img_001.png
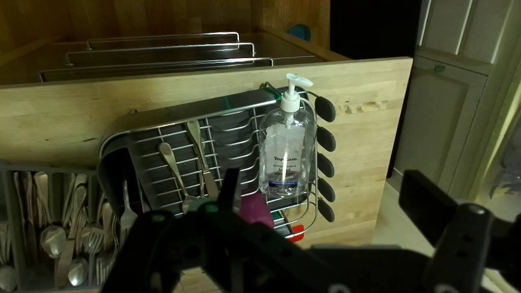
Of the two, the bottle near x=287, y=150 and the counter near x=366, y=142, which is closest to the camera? the bottle
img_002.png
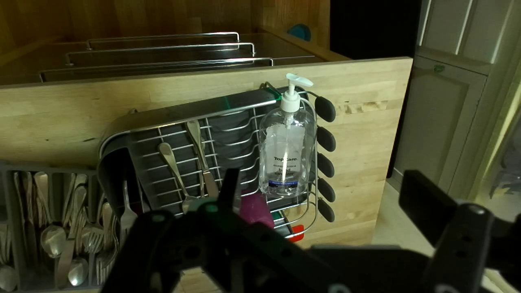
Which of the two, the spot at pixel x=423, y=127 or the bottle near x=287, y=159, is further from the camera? the spot at pixel x=423, y=127
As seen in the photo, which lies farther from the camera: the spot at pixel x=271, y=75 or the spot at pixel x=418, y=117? the spot at pixel x=418, y=117
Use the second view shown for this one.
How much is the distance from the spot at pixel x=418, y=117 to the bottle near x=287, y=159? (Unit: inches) 34.3 in
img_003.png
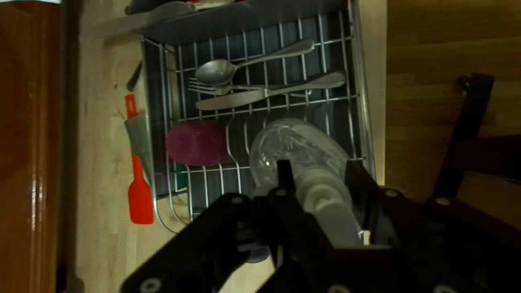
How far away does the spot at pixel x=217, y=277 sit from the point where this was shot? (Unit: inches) 4.0 in
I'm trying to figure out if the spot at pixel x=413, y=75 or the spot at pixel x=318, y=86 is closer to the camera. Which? the spot at pixel x=318, y=86
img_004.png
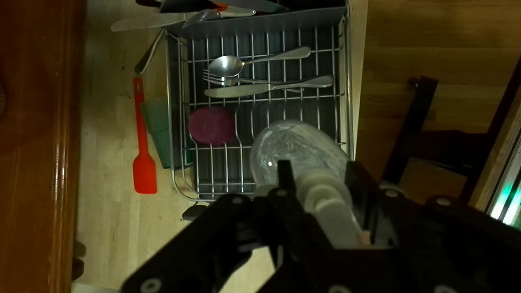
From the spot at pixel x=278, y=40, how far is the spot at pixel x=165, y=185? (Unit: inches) 15.5 in
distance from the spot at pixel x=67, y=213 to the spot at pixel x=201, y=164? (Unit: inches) 10.2 in
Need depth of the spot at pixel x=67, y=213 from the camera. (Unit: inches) 21.8 in
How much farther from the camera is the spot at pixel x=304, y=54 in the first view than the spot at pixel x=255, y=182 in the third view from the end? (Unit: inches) 5.0 in
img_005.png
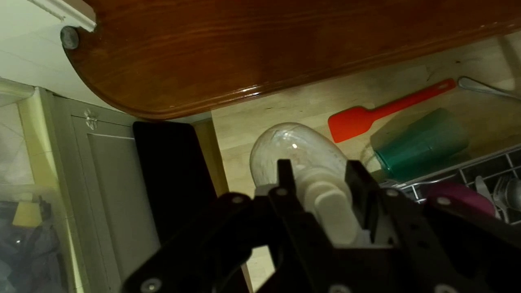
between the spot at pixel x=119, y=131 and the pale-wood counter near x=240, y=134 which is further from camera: the spot at pixel x=119, y=131
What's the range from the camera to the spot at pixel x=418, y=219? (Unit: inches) 4.0 in
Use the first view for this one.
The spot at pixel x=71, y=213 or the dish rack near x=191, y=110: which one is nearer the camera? the dish rack near x=191, y=110
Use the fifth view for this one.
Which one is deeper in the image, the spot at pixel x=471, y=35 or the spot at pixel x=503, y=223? the spot at pixel x=471, y=35
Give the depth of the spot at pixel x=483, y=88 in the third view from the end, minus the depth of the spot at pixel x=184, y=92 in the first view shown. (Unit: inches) 20.6 in
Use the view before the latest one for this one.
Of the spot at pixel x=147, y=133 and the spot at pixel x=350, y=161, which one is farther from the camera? the spot at pixel x=147, y=133
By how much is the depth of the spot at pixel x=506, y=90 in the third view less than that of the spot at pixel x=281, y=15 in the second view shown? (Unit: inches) 9.5 in
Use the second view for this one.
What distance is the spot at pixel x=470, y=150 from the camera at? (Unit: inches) 38.5 in
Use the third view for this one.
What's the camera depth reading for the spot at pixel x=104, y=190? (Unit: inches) 24.7 in
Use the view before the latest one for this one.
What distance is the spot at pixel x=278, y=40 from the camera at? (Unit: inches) 22.2 in
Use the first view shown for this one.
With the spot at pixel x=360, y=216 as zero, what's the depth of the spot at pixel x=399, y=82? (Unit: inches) -7.2 in
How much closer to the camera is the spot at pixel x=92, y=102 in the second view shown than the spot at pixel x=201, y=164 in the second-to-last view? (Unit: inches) 3.4 in
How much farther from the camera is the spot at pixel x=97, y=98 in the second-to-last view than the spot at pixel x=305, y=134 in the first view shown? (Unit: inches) 7.4 in
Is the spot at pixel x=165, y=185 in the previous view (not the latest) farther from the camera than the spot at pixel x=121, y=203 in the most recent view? no
